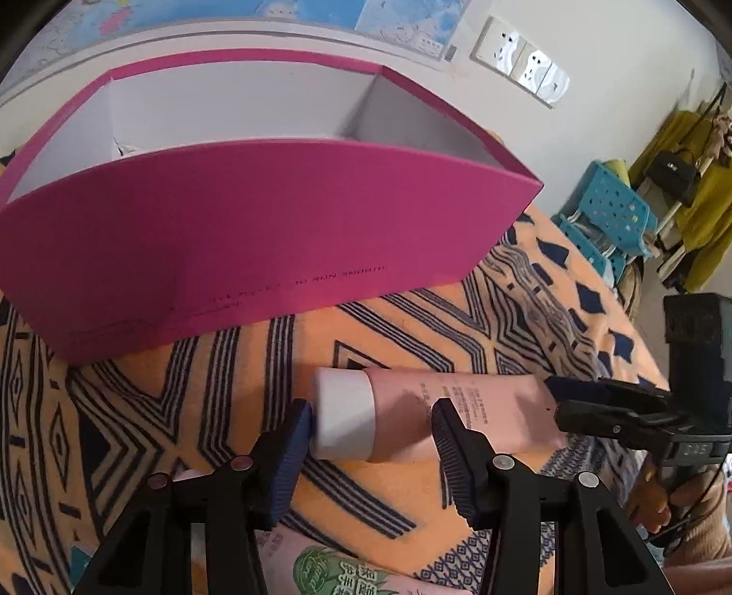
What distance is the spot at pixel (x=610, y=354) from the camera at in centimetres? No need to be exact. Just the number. 24
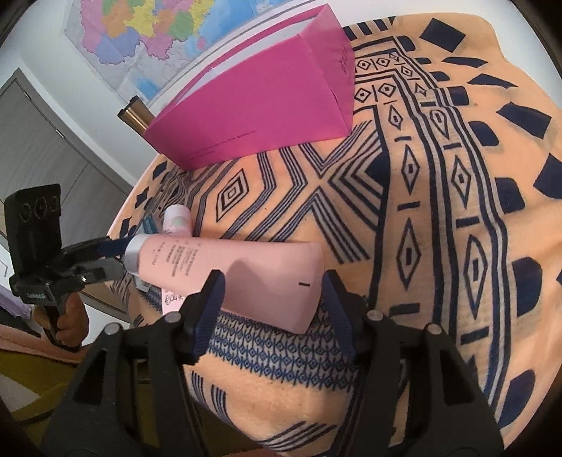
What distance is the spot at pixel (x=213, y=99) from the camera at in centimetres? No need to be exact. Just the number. 19
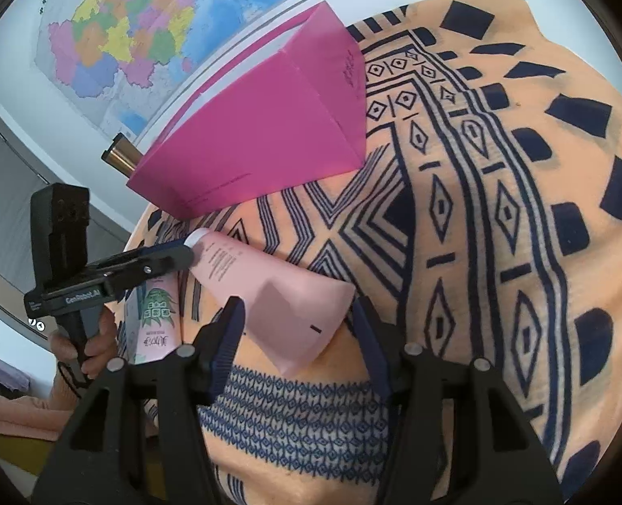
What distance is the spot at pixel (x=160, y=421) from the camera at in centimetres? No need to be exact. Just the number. 4
